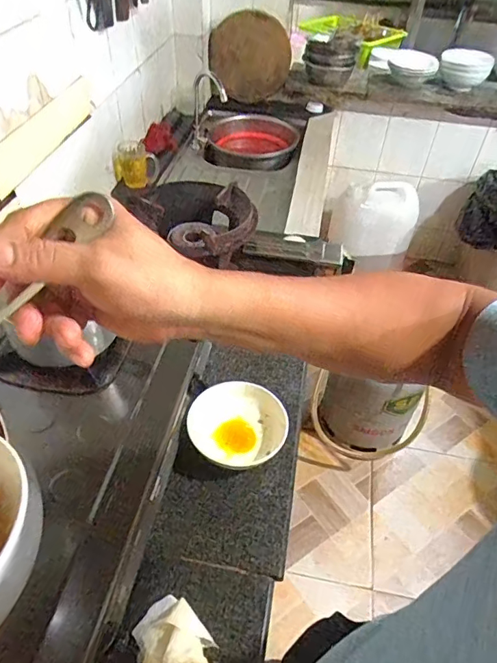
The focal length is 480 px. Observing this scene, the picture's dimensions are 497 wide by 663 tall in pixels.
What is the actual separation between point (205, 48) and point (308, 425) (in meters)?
1.573

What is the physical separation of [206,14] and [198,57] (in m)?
0.191

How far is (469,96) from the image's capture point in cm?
221.5

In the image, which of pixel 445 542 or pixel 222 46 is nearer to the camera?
pixel 445 542

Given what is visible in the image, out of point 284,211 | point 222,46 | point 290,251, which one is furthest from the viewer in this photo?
point 222,46

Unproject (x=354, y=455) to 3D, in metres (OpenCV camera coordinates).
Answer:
(0.350, 0.413, 1.569)

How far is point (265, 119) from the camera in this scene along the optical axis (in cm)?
221.2

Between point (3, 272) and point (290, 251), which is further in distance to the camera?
point (290, 251)

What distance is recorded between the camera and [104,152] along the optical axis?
1.435m

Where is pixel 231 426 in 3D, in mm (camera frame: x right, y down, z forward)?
(-30, 173, 858)

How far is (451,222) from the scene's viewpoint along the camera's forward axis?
2.209 m

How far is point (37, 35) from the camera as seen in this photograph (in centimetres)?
114.8

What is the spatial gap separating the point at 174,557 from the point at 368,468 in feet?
3.296

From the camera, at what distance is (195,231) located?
1.195m

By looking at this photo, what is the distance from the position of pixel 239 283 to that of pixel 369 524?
1340 mm

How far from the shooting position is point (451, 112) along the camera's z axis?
7.253 ft

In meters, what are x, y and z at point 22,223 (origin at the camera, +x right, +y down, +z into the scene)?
(-0.125, -0.059, 0.265)

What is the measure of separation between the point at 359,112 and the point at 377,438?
149.2 centimetres

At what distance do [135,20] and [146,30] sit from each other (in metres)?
0.122

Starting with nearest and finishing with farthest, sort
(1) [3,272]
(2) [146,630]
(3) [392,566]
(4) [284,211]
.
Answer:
1. (1) [3,272]
2. (2) [146,630]
3. (3) [392,566]
4. (4) [284,211]

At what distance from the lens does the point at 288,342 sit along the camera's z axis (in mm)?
346

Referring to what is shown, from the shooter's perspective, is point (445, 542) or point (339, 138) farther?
point (339, 138)

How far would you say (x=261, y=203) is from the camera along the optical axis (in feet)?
5.432
